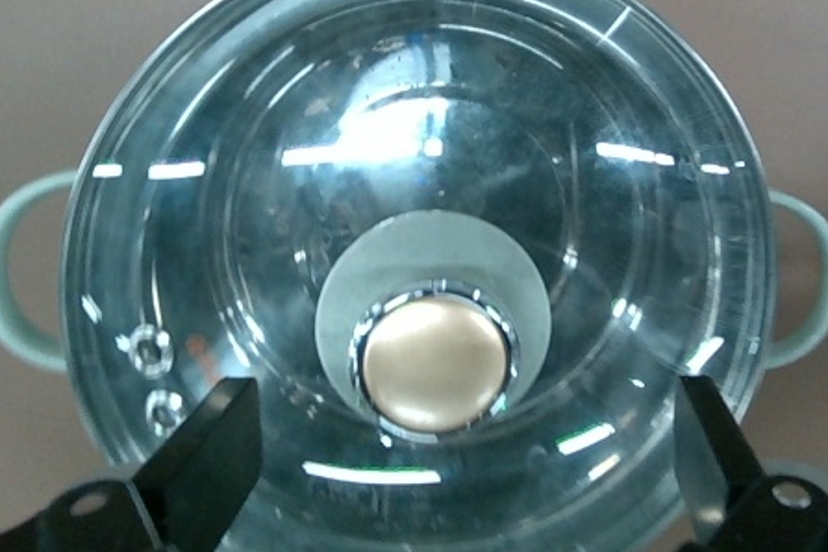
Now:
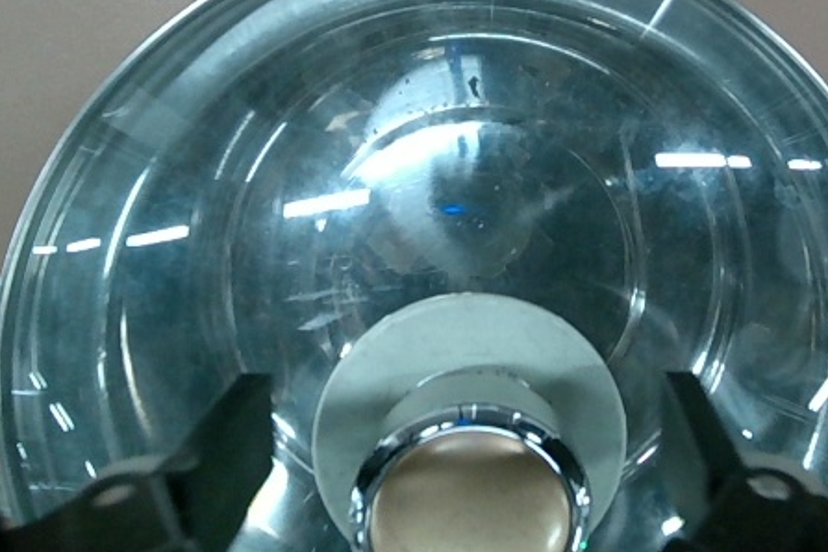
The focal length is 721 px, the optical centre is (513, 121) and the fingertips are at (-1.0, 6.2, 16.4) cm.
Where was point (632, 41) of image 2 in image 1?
[588, 47]
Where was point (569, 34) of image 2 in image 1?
[536, 34]
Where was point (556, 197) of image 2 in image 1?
[511, 168]
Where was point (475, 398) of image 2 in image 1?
[446, 278]
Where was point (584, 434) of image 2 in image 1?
[520, 324]
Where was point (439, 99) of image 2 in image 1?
[423, 76]
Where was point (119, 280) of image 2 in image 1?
[151, 203]
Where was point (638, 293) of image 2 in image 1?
[570, 253]
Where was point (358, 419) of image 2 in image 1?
[354, 295]
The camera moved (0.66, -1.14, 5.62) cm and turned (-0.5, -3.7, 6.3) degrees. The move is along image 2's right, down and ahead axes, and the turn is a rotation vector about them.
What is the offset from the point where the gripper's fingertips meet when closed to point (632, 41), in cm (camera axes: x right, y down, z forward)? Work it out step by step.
Same point in image 1: (588, 47)
Lens distortion: small, but the shift is too small to rely on once the turn is undone
Estimated depth: about 17.6 cm
Right of the camera = (x - centre x) * depth / focal length = (632 - 513) * 17.6 / 721 = 2.9 cm
Down from the camera = (y - centre y) * depth / focal length = (41 - 121) * 17.6 / 721 = -2.0 cm
From the fingertips = (right, down, depth) - fingertips = (2.9, -2.0, 17.6) - (-1.0, 6.2, 16.4) = (3.9, -8.2, 1.2) cm
Between the fingers? no
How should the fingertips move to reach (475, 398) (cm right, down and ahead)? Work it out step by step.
Same point in image 1: (446, 278)
Lens distortion: small
Without the rotation = (446, 278) rotated by (0.5, 3.7, -6.3) degrees = (510, 275)
Shift in y = 275 - 398 = -123 px
Pixels from centre = 275 - 121 = 154 px
Depth = (focal length * move down - pixels from centre * move ahead) / shift = (721 * (-1.14) - 154 * 5.62) / (-123) = (-821.94 - 865.48) / (-123) = -1687.42 / (-123) = 13.7 cm
Right of the camera = (x - centre x) * depth / focal length = (475 - 513) * 13.7 / 721 = -0.7 cm
Down from the camera = (y - centre y) * depth / focal length = (398 - 121) * 13.7 / 721 = 5.3 cm
From the fingertips = (right, down, depth) - fingertips = (-0.7, 5.3, 13.7) - (-1.0, 6.2, 16.4) = (0.3, -0.9, -2.7) cm
Between the fingers? maybe
